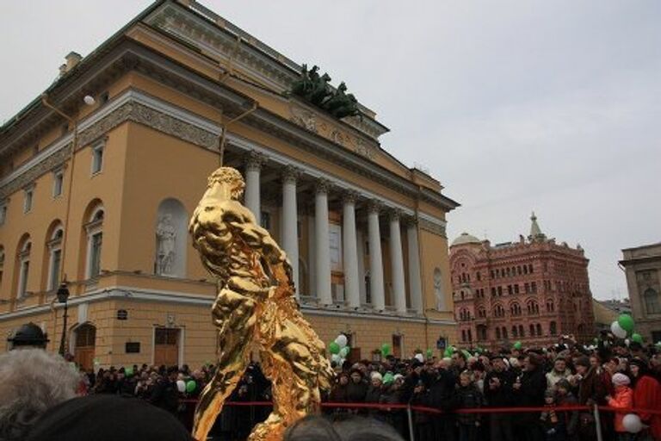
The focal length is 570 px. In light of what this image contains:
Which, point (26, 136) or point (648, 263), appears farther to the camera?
point (648, 263)

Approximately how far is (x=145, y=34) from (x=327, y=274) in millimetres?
14835

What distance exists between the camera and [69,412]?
3.71 feet

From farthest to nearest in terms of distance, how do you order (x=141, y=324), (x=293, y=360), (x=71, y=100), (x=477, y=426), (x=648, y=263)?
1. (x=648, y=263)
2. (x=71, y=100)
3. (x=141, y=324)
4. (x=477, y=426)
5. (x=293, y=360)

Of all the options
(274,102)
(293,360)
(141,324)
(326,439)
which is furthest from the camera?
(274,102)

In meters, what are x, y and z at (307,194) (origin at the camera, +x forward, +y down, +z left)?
(34.28, -1.58, 1.37)

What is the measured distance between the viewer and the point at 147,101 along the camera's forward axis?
22500mm

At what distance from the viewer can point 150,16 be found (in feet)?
87.0

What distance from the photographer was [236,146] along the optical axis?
87.0 ft

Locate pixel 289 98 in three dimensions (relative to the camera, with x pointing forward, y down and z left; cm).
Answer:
(3034, -649, 218)

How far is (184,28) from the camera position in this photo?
90.7ft

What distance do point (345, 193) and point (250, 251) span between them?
26326mm

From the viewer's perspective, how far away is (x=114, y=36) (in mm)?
22953

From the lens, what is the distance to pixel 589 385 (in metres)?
9.11

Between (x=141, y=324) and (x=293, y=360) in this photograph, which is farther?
(x=141, y=324)

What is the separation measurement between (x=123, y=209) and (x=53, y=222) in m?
6.17

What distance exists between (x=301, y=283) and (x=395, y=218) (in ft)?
29.4

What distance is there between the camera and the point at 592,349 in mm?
14992

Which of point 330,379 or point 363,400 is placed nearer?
point 330,379

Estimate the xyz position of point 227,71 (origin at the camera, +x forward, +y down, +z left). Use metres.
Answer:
(26.89, -7.01, 4.86)

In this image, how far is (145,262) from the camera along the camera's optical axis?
21578mm

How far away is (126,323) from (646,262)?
5645 centimetres

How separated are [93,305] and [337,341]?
8.99 meters
